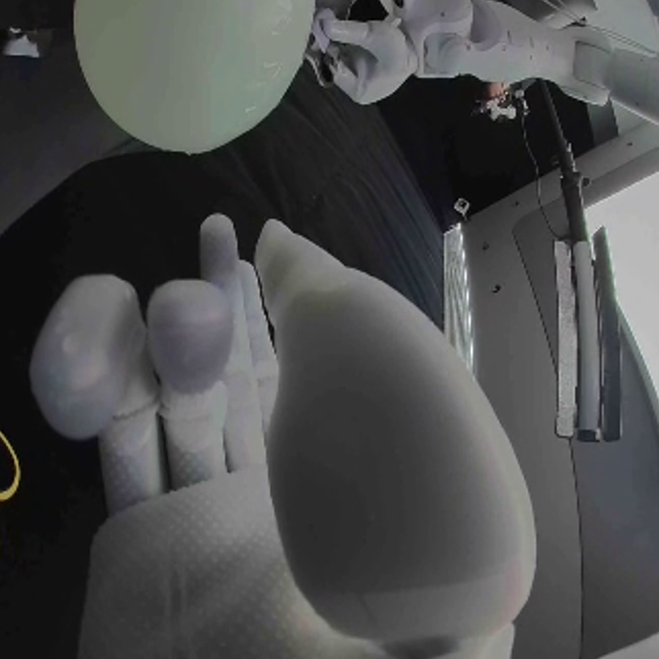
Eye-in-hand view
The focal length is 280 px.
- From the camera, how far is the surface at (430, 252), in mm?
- 2399 mm.
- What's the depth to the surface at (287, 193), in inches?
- 41.9 in.
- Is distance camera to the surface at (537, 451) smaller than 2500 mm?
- Yes.
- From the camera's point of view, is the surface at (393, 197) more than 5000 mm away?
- No.
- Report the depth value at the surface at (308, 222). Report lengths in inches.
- 44.4 in.
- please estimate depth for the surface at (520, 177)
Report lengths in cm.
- 241.5 cm.
